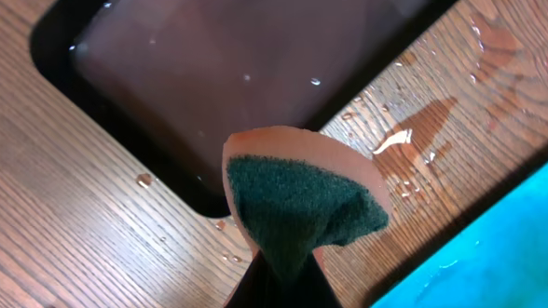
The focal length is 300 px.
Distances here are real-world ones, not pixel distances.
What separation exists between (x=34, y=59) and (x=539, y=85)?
1.319 feet

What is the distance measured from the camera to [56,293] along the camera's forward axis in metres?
0.289

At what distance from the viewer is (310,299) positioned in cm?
6.2

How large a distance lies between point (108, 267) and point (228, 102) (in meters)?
0.193

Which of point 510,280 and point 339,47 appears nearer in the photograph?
point 339,47

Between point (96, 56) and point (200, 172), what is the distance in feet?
0.402

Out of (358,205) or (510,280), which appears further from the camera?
(510,280)

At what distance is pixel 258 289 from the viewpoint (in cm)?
6.6

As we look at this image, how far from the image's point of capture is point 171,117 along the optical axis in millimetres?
253

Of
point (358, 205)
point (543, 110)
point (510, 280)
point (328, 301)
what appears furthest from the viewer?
point (510, 280)

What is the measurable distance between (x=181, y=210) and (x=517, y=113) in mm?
318

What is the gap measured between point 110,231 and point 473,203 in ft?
1.122

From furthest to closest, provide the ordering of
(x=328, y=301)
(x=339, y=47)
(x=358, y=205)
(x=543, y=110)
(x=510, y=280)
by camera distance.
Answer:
(x=510, y=280), (x=543, y=110), (x=339, y=47), (x=358, y=205), (x=328, y=301)

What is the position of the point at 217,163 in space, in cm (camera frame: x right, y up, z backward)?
(-4.8, -0.8, -26.3)

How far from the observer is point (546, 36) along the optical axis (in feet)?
0.831

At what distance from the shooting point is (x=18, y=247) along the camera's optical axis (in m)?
0.278

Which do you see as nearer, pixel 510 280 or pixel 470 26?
pixel 470 26

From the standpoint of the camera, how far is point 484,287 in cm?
30.2

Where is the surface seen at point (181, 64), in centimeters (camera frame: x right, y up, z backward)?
(-7.4, 7.2, -24.5)

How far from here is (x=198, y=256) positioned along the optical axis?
0.937ft

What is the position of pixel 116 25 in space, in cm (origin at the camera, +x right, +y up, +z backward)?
(-12.1, 9.9, -23.7)

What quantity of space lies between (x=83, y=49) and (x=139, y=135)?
0.077 m

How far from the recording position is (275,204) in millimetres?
85
